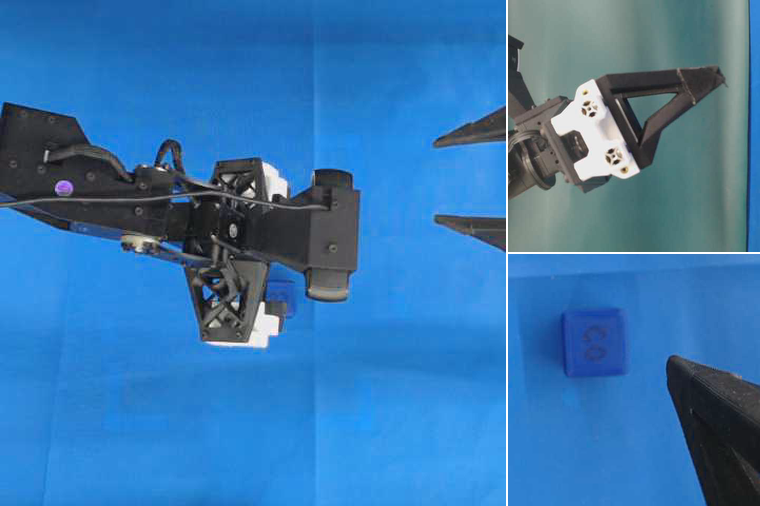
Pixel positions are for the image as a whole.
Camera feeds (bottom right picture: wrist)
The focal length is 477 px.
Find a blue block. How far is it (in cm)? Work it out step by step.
Location: (595, 342)
Edge pixels: (593, 309), (595, 376)
Span in pixels = sqrt((595 - 593)^2 + (376 - 309)^2) = 67 px
Real span: about 4.1 cm
Depth = focal length * real span / span in pixels = 477 * 4.1 / 67 = 29.2 cm
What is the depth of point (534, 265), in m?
0.322
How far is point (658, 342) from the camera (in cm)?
32.8
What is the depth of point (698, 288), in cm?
32.6
